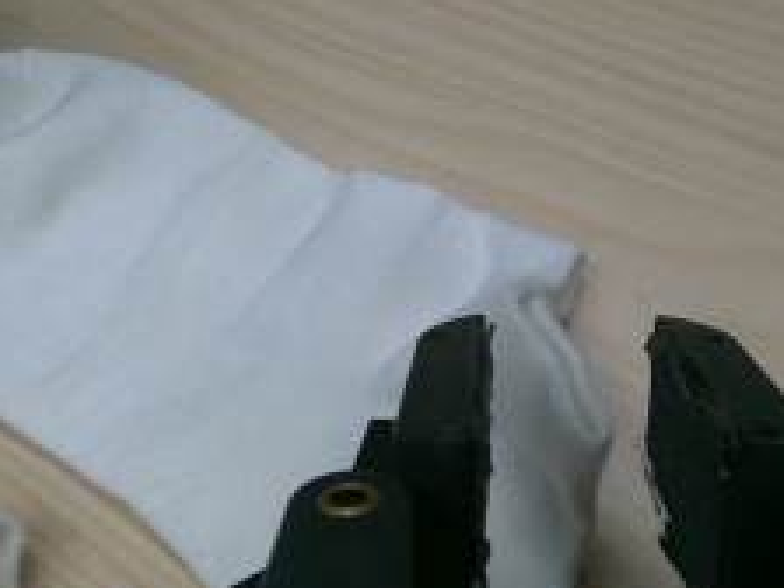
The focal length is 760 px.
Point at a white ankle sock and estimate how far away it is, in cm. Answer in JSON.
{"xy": [173, 288], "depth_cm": 15.1}
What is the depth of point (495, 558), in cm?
10.3
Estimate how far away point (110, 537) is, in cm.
13.0
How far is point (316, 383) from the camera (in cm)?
12.8
